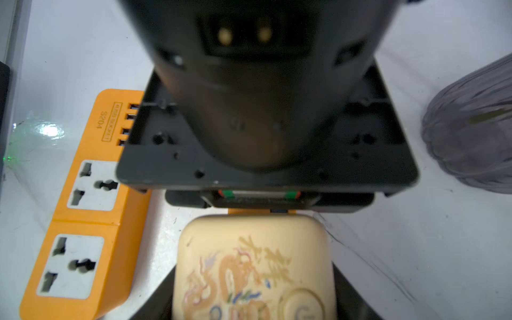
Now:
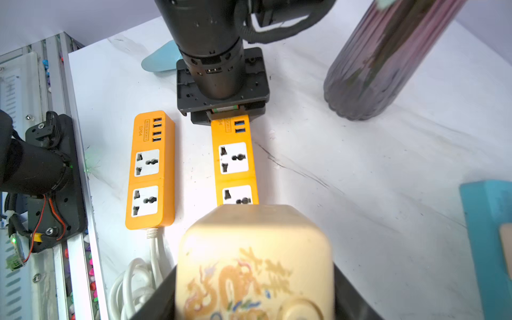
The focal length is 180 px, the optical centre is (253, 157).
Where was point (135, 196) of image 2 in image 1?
[56, 248]
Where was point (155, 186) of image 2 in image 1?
[98, 237]
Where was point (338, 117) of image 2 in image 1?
[442, 172]
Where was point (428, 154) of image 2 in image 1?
out of view
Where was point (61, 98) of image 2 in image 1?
[6, 34]
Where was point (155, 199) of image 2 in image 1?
[92, 266]
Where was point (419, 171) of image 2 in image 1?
out of view
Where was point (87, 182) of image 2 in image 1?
[2, 183]
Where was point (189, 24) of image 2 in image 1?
moved
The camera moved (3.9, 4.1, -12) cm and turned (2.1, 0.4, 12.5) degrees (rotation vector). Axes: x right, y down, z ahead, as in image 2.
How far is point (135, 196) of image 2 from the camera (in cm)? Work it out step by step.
Same point in image 1: (56, 248)
Lens distortion: small, but non-square pixels can throw off triangulation
Depth: about 23.6 cm
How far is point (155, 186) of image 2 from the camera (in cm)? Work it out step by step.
Same point in image 1: (98, 237)
Lens distortion: small
Without the rotation = (98, 237) rotated by (-2.1, -0.4, -12.5) degrees = (115, 278)
Parallax in y = 278 - 186 = 92 px
Pixels from centre = 278 - 157 = 121 px
Depth = (focal length * move down - pixels from centre * move ahead) / parallax = (180 * 4.1 - 121 * (-12)) / 92 = (738 - (-1452)) / 92 = 2190 / 92 = 23.8 cm
